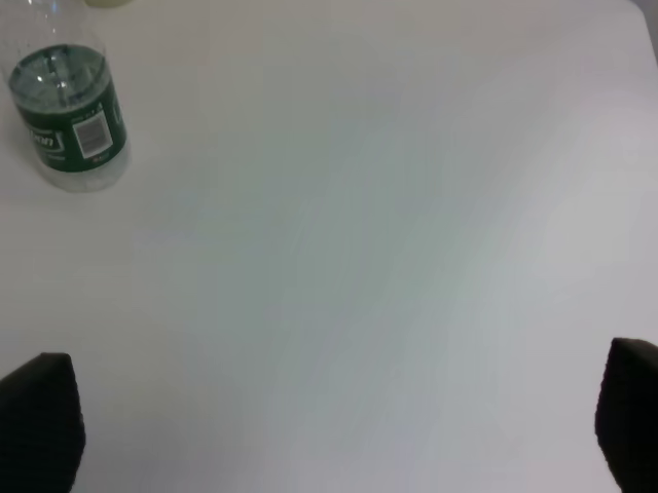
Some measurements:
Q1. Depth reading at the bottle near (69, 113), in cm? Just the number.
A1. 36

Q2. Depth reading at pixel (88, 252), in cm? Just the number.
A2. 39

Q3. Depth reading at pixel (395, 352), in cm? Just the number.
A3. 37

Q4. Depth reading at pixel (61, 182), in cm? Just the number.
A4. 41

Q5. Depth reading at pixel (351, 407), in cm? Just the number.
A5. 35

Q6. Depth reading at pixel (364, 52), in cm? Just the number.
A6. 53

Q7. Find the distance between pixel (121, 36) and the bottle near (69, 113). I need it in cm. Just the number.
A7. 17

